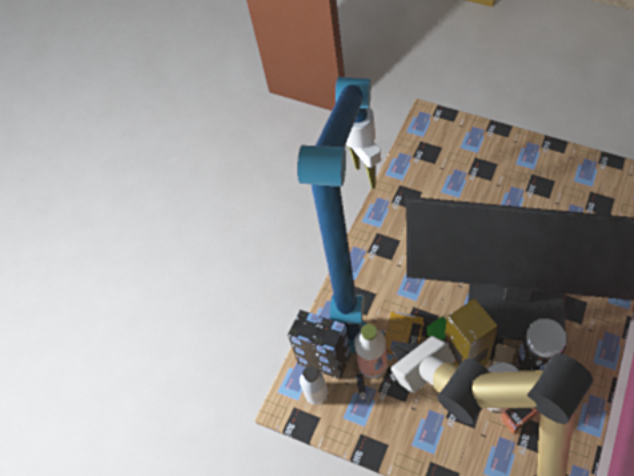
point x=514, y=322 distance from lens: 1.52 meters.
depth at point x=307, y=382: 1.41 meters.
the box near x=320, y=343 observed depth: 1.39 meters.
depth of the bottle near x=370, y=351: 1.39 meters.
